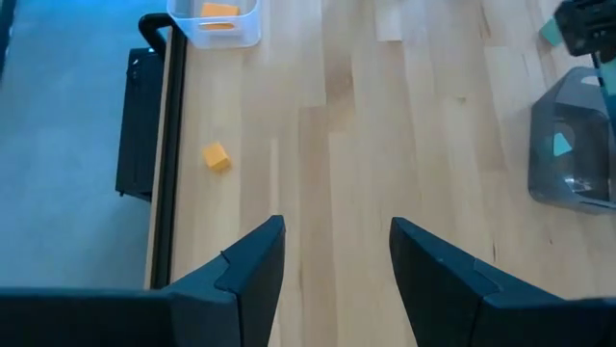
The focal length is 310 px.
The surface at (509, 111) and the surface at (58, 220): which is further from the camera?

surface at (58, 220)

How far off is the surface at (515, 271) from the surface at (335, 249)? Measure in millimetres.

266

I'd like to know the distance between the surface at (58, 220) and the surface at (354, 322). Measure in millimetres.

1473

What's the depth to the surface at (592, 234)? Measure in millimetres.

465

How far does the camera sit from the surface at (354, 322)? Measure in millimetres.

440

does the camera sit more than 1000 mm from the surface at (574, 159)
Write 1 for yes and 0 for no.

0

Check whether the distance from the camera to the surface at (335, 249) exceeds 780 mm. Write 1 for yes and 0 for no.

0

